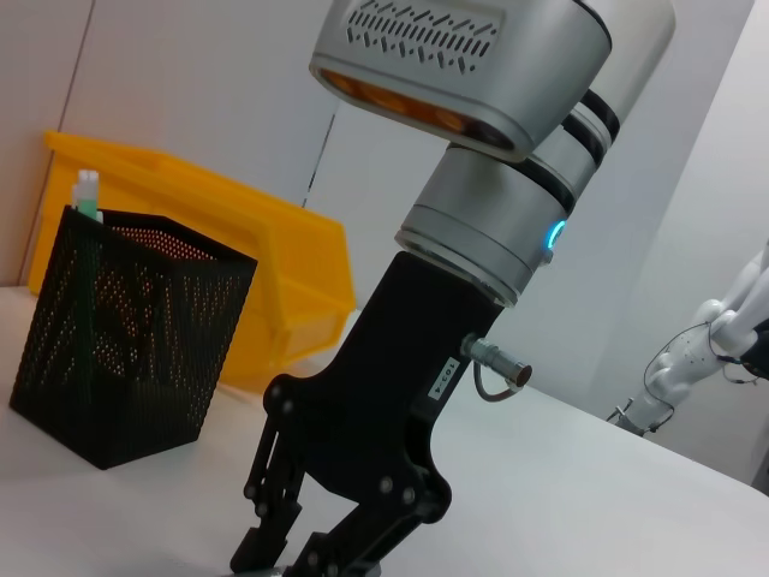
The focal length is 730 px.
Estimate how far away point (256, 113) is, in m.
0.765
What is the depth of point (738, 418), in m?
2.280
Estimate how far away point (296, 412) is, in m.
0.274
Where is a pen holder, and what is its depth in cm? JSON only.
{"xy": [142, 297], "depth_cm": 34.2}
